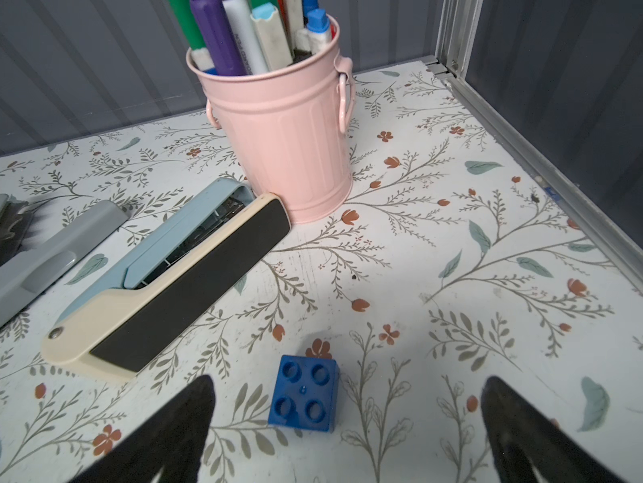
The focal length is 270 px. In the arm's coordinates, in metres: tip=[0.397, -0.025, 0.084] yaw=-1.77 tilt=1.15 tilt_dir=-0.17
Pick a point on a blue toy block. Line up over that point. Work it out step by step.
Blue toy block: at (304, 399)
Going straight down, the gripper lands at: (359, 422)
Gap right in the picture ≈ -0.028 m
Gap up in the picture ≈ 0.006 m
Picture right, in the arm's axes = (cos(yaw), sin(yaw)) = (cos(-1.77), sin(-1.77)) = (-0.198, -0.980)
Picture up, in the arm's axes = (-sin(yaw), cos(yaw)) = (0.980, -0.198)
Move = gap right × picture right + gap up × picture up = -0.028 × (-0.198, -0.980) + 0.006 × (0.980, -0.198) = (0.011, 0.026) m
Target = tip + move = (0.397, -0.025) + (0.011, 0.026) = (0.408, 0.001) m
Distance to move = √(0.011² + 0.026²) = 0.028 m
Already lined up (within 0.02 m)? 0.028 ≥ 0.02, so no
